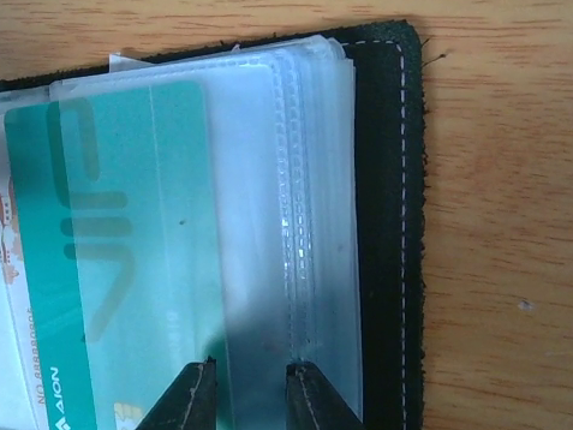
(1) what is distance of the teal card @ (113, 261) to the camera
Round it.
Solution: 10 cm
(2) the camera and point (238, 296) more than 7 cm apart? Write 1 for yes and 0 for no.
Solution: 1
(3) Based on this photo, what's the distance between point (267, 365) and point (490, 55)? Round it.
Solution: 7 cm
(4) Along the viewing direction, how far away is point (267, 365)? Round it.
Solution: 9 cm
